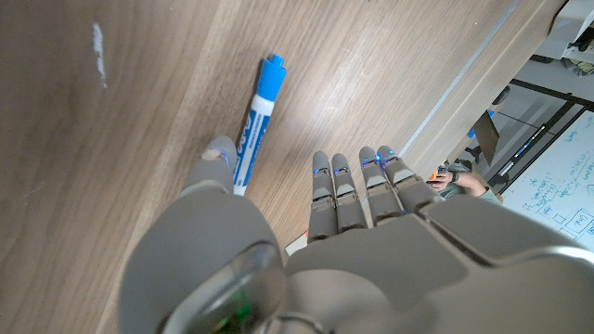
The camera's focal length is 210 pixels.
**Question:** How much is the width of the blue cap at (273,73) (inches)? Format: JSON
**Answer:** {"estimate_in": 0.6}

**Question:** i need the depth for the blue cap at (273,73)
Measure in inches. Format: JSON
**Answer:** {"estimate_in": 5.4}

